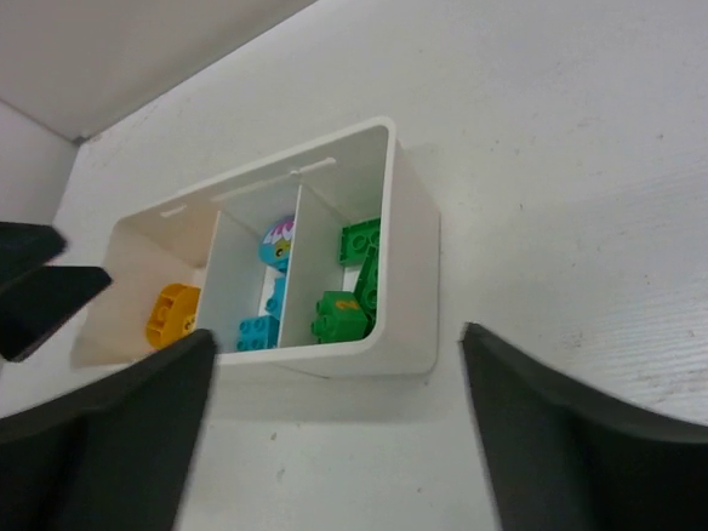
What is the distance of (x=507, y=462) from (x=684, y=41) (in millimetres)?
314

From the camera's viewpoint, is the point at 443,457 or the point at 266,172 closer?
the point at 443,457

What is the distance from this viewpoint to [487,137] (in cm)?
35.1

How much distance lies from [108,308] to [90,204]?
372 mm

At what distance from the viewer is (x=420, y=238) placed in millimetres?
295

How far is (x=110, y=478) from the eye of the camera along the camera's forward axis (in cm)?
8.6

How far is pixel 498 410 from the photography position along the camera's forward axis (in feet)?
0.373

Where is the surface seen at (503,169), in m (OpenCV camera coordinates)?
(0.104, -0.067, 0.334)

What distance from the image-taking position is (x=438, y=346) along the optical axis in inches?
12.19

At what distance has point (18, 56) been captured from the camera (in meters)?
0.693

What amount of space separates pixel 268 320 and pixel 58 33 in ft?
1.868

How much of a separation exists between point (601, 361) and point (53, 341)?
2.065ft

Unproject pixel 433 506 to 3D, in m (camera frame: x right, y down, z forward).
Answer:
(0.046, 0.139, 0.273)

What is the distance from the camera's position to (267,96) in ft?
1.788

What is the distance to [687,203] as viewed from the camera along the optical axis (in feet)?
0.853

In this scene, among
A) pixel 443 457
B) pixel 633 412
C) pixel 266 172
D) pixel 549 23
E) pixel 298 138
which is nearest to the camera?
pixel 633 412

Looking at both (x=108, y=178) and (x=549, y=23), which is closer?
(x=549, y=23)

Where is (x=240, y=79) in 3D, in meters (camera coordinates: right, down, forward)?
(-0.140, -0.230, 0.595)

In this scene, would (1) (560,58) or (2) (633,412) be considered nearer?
(2) (633,412)

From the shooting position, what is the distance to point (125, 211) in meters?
0.634

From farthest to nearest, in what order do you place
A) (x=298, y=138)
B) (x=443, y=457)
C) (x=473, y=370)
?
(x=298, y=138) > (x=443, y=457) > (x=473, y=370)

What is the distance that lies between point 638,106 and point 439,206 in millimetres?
139

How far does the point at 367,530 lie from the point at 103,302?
0.286 m
